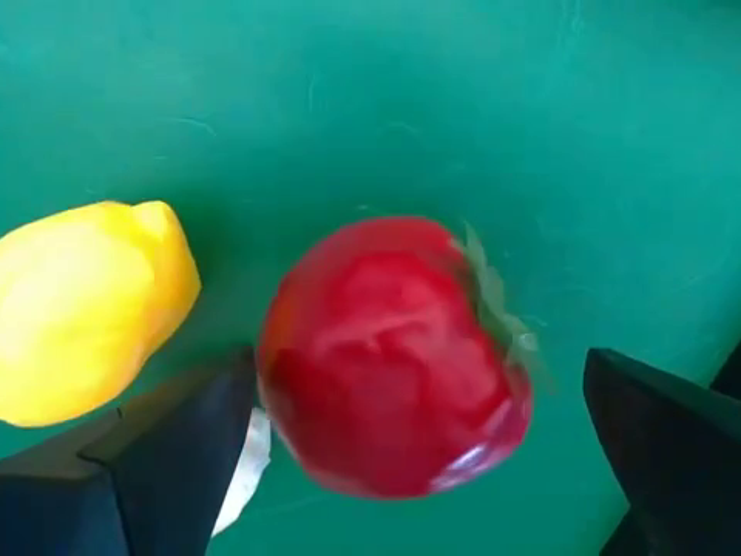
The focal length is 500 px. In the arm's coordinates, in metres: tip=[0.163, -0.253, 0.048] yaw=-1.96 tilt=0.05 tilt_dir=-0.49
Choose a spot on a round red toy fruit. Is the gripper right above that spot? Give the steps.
Round red toy fruit: pixel (392, 359)
Spot straight below the gripper: (427, 367)
Error right in the image: about -0.009 m
Error up in the image: about 0.005 m
Image right, in the arm's axes = (cos(yaw), sin(yaw)) = (cos(-1.96), sin(-1.96)) = (-0.379, -0.925)
Image up, in the arm's axes = (-sin(yaw), cos(yaw)) = (0.925, -0.379)
Move = error right * image right + error up * image up = -0.009 * (-0.379, -0.925) + 0.005 * (0.925, -0.379) = (0.008, 0.006) m
Target = tip + move = (0.163, -0.253) + (0.008, 0.006) = (0.171, -0.247) m
Distance to move = sqrt(0.008^2 + 0.006^2) = 0.010 m
Lined up (within 0.02 m)? 0.010 < 0.02, so yes
